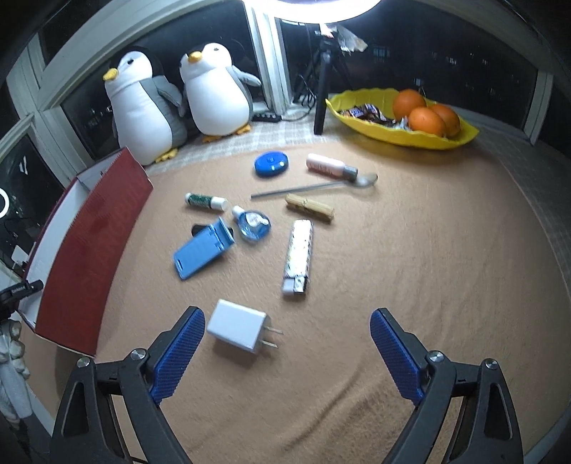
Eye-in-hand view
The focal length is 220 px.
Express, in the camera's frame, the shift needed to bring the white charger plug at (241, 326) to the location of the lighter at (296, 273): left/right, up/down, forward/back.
Right by 1.8 inches, then up by 1.6 inches, then forward by 1.3 inches.
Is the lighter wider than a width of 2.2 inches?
No.
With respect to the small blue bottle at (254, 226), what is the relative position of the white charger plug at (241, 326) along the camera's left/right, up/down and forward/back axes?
Left by 0.1 inches, then down by 3.4 inches, then back by 2.5 inches.
